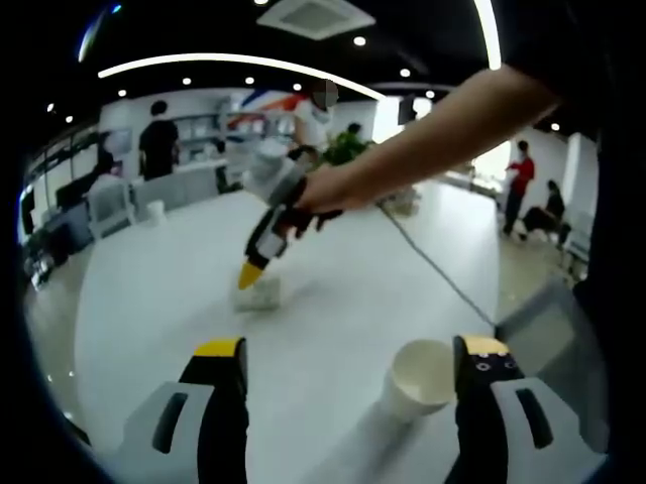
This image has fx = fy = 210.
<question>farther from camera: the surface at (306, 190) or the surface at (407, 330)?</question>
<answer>surface at (407, 330)</answer>
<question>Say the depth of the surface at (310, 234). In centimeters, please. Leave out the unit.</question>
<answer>62.9</answer>
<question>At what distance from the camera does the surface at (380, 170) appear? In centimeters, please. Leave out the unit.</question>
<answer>22.9</answer>
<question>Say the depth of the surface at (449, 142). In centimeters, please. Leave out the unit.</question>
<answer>19.1</answer>
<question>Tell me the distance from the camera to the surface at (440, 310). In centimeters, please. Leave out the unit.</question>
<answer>38.0</answer>
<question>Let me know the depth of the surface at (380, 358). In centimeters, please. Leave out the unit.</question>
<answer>28.4</answer>
